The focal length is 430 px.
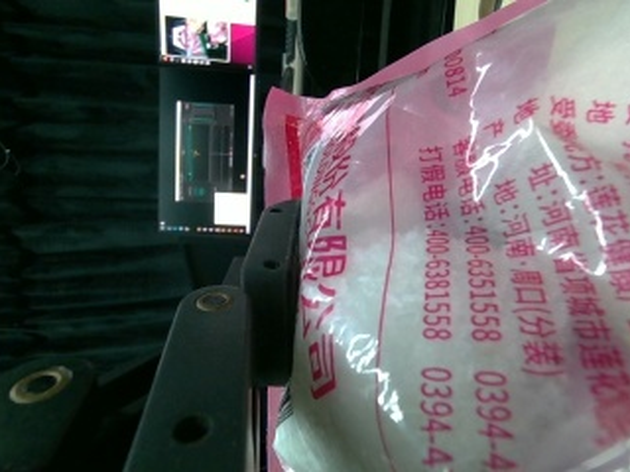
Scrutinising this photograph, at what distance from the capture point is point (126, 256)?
212.2 cm

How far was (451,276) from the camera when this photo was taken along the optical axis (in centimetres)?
7.5

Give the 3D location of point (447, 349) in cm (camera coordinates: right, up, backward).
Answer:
(2.1, -1.8, -6.8)

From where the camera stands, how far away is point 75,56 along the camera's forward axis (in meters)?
1.947

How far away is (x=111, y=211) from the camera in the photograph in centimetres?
208.3

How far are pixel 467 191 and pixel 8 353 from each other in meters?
2.698

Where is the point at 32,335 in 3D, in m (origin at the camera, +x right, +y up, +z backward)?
(-1.413, -0.499, -2.180)

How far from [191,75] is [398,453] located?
74.88 inches

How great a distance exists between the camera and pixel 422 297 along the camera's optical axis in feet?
0.243

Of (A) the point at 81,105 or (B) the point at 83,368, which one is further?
(A) the point at 81,105

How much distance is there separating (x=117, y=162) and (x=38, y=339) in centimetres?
99.0

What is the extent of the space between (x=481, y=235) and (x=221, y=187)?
1.804 meters

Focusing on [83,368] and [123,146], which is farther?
[123,146]

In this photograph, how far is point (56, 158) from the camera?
2031 millimetres

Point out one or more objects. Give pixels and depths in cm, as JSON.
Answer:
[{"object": "bag", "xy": [530, 244], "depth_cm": 7.8}]

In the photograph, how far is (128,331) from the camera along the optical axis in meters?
2.185

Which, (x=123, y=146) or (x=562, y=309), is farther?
(x=123, y=146)

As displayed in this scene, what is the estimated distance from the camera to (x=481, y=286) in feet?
0.241
